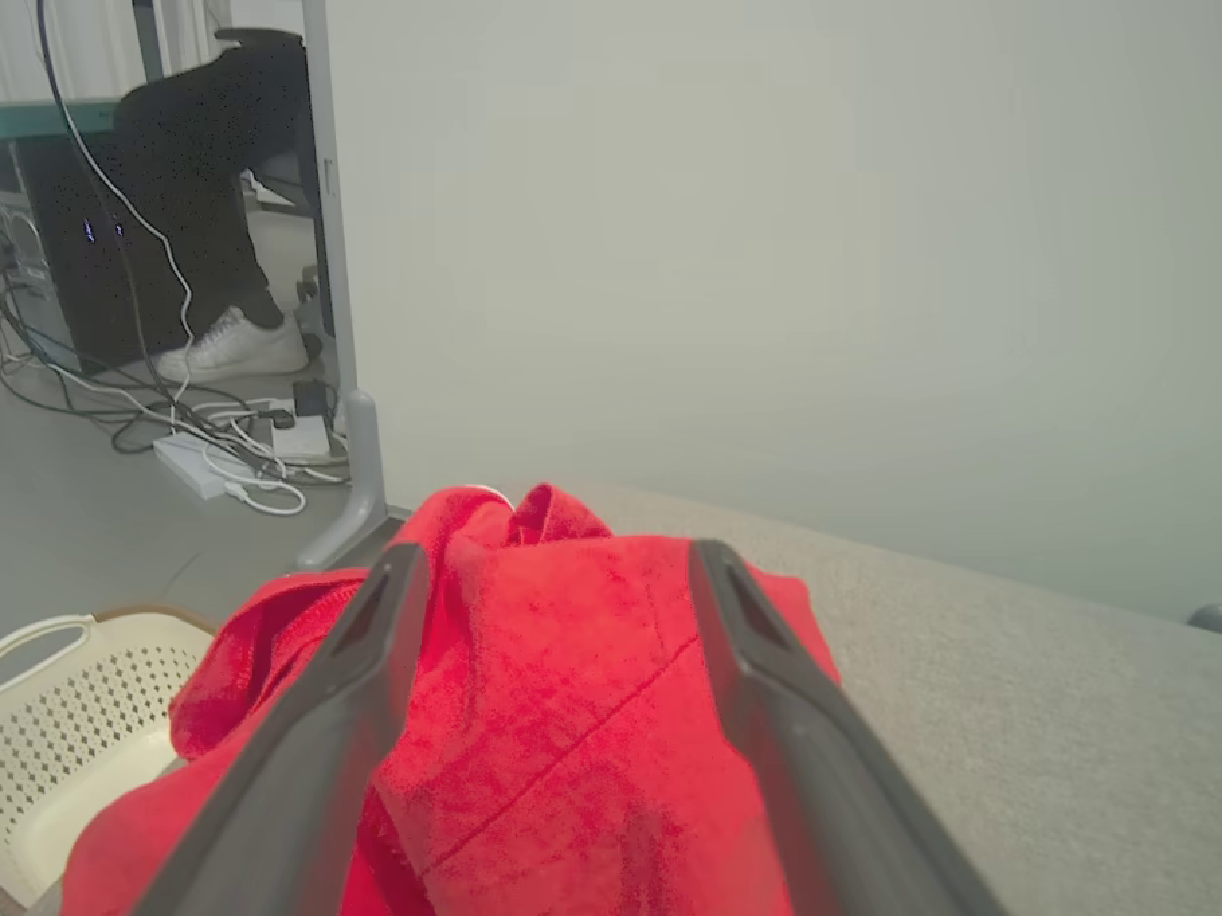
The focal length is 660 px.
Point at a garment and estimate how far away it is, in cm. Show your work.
Location: (211, 118)
Endpoints: (205, 65), (227, 305)
Size in the image = sqrt((227 - 205)^2 + (305 - 65)^2) = 241 px
True size ≈ 43.5 cm
Depth = focal length * true size / size in the image = 660 * 43.5 / 241 = 119.1 cm
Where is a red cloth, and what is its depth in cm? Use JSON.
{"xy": [563, 830], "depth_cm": 13.1}
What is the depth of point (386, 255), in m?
0.737
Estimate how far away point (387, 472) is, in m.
0.906
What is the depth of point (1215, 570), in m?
0.600
